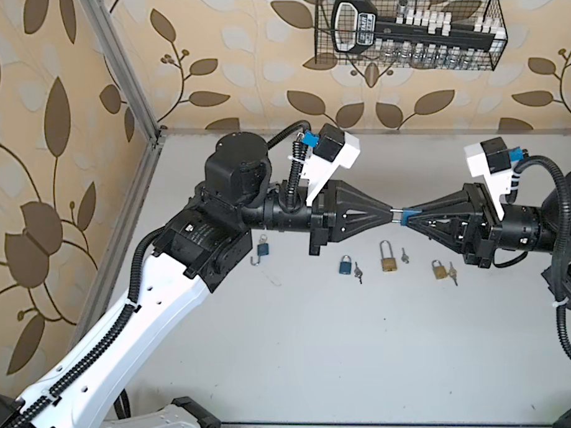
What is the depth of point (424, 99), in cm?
118.4
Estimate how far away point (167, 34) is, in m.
1.047
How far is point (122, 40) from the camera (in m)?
1.065
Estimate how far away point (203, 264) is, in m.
0.469
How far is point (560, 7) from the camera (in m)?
0.987
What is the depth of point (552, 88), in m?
1.157
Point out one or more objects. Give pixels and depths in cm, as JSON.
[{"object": "large brass padlock", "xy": [389, 263], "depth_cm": 97.5}, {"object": "black socket tool set", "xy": [415, 35], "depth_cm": 84.7}, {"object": "back black wire basket", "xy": [397, 15], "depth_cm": 83.3}]
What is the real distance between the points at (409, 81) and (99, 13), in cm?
71.5
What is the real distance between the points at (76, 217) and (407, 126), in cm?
82.2
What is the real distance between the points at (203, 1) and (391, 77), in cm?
46.3
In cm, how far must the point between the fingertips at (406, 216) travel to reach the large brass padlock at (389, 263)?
42.2
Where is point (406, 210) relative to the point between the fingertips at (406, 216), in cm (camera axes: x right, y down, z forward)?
-0.1, -0.8, -0.4
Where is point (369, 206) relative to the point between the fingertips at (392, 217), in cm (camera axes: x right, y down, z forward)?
-3.1, -1.5, -1.8
